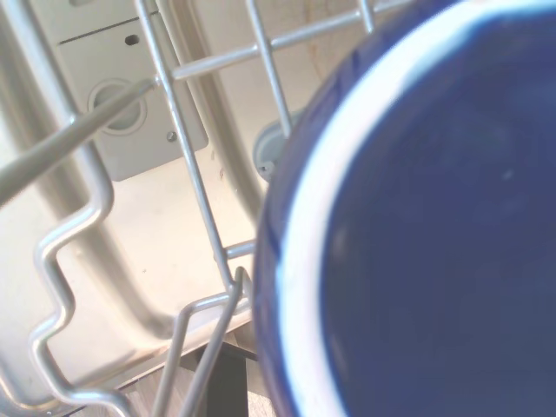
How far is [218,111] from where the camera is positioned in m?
0.411

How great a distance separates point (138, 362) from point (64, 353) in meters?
0.056

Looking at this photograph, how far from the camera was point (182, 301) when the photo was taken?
439 millimetres

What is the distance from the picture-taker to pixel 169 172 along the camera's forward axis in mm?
406

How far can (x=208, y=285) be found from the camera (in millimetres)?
442

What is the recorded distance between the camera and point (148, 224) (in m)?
0.412

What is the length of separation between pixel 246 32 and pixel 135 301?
0.231m

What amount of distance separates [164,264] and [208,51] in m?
0.174

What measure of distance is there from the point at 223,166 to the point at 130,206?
0.080m

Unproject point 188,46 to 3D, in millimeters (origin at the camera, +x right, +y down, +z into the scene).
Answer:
(-74, -125, 398)

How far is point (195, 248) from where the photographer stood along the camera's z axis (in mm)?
430

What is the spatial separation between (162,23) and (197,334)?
0.255m

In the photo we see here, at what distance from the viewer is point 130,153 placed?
1.285 ft

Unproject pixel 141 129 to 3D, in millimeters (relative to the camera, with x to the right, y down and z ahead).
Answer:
(-107, -61, 389)

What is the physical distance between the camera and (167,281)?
1.410 ft

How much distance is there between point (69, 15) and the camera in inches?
13.97

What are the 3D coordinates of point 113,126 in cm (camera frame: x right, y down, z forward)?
(-12.6, -6.2, 38.3)

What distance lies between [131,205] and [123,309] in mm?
84
